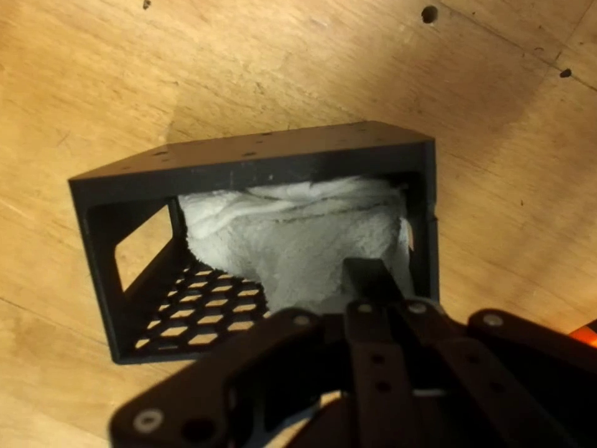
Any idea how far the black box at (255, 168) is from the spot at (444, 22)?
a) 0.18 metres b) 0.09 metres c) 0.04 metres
a) 0.18 metres

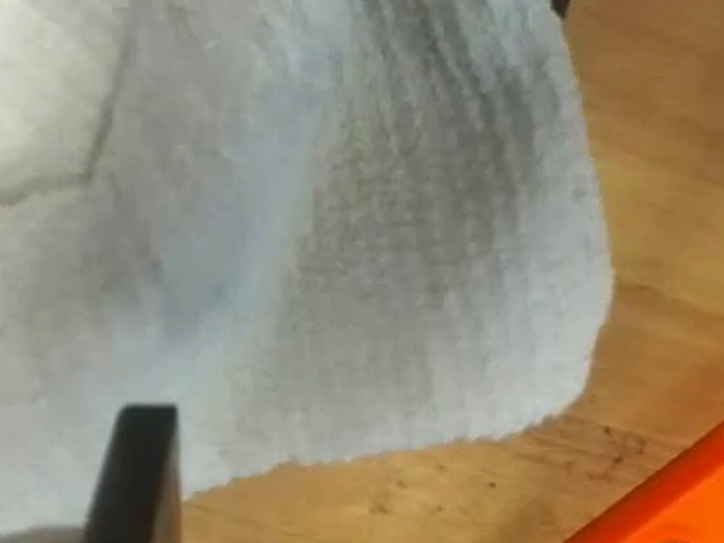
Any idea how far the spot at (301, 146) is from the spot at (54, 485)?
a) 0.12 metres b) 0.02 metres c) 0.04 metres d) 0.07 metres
d) 0.07 metres

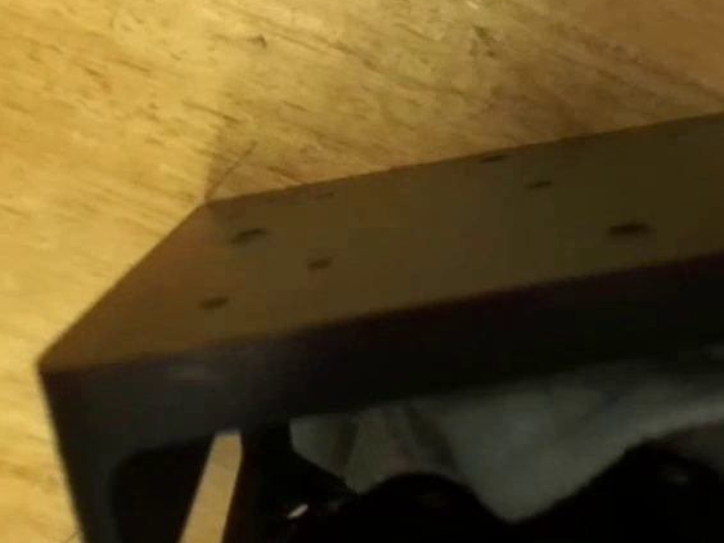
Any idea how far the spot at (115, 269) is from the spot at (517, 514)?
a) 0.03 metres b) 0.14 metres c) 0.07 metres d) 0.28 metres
b) 0.14 metres

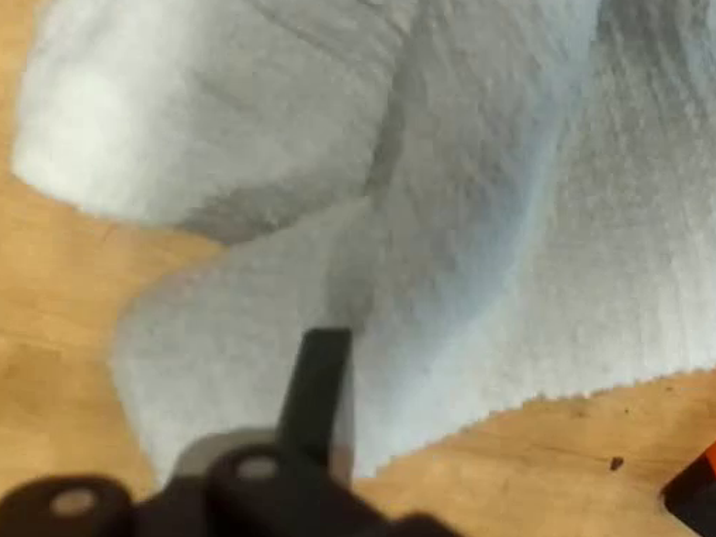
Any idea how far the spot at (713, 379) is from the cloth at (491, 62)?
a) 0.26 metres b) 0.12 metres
a) 0.26 metres

